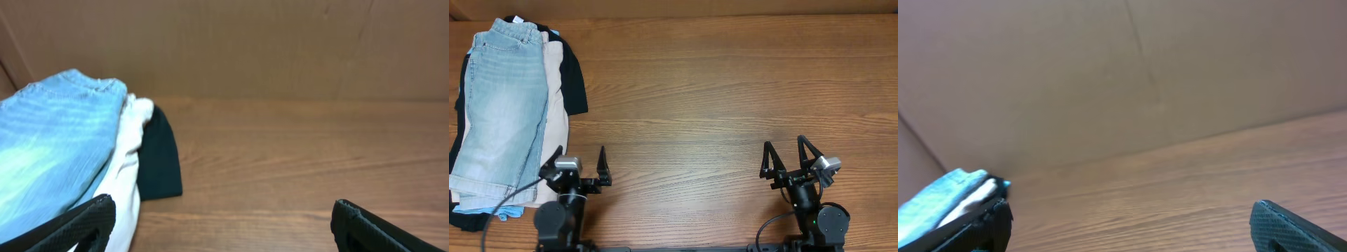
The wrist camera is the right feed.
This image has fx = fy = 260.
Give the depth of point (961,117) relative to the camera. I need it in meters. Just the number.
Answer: 0.804
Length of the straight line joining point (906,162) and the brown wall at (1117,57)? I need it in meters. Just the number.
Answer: 0.842
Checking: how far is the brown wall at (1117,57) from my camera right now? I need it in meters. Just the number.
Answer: 0.590
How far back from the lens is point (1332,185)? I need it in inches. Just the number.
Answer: 13.9
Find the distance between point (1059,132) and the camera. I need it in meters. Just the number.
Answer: 0.731
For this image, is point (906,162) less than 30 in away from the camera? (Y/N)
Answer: N
